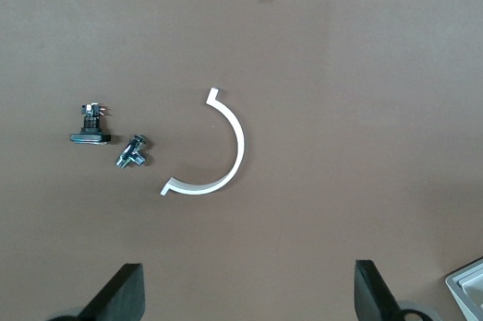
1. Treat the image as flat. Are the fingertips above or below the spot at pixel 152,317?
above
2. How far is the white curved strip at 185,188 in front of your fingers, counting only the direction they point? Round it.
0.42 m
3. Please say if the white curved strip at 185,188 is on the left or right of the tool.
left
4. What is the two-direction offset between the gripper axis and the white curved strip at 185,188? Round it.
left: 0.14 m and down: 0.06 m
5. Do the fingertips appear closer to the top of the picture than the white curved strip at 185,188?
no
